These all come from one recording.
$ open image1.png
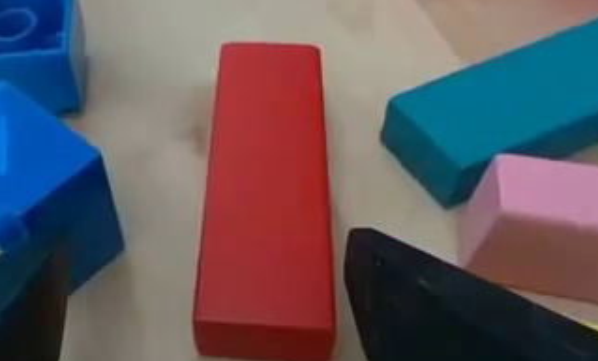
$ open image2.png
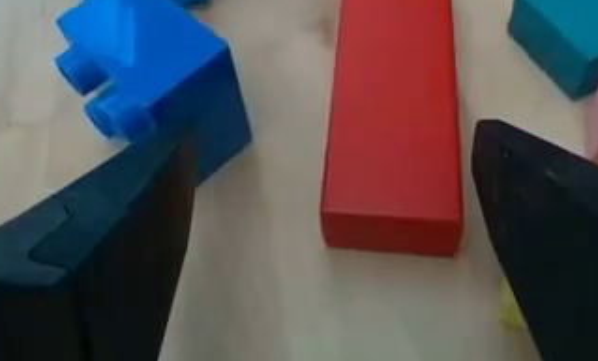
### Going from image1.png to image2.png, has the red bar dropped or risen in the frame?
Risen

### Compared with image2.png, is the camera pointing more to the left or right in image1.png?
Right

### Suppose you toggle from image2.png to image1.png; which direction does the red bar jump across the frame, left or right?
Left

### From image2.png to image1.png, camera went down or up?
Up

